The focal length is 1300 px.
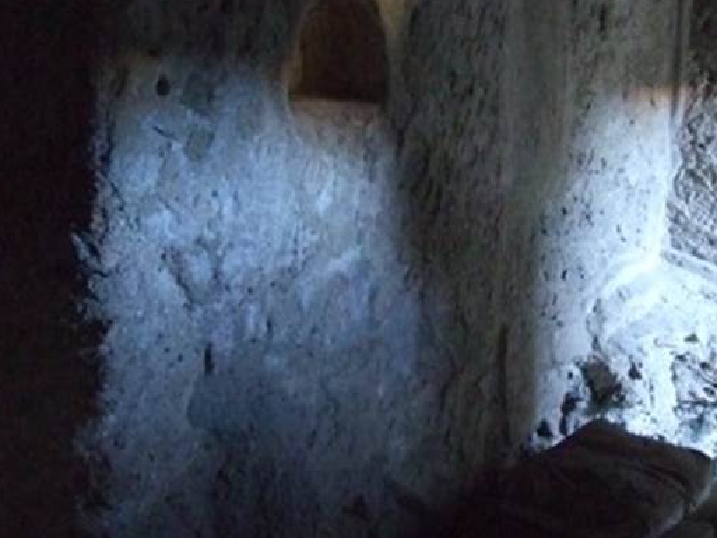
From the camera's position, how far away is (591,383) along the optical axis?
284 cm

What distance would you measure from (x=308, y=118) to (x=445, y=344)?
0.61m

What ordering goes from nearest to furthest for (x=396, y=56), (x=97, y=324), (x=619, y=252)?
(x=97, y=324) < (x=396, y=56) < (x=619, y=252)

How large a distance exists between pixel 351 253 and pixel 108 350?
49 cm

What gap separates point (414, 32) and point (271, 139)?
0.40 metres

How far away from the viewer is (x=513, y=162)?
2331mm

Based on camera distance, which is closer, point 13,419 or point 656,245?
point 13,419

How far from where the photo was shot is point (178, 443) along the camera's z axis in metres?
1.54

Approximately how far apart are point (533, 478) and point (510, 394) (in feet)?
1.03

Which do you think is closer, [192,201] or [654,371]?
[192,201]

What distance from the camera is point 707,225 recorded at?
312 centimetres

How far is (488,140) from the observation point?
2.20m

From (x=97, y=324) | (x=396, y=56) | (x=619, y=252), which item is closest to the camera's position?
(x=97, y=324)

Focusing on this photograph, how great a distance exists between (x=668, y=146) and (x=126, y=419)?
78.3 inches

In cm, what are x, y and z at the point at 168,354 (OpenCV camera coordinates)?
(-21, 9, 149)

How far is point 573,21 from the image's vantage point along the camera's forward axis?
2533 millimetres

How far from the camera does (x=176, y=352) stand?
1.51m

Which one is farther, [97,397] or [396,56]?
[396,56]

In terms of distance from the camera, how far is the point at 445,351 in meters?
2.15

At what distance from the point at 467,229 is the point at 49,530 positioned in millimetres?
934

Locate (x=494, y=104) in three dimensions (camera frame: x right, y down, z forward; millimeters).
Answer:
(229, -280, 2191)

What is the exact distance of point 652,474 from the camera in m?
2.20

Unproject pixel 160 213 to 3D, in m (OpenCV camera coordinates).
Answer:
(-0.21, -0.06, 1.44)
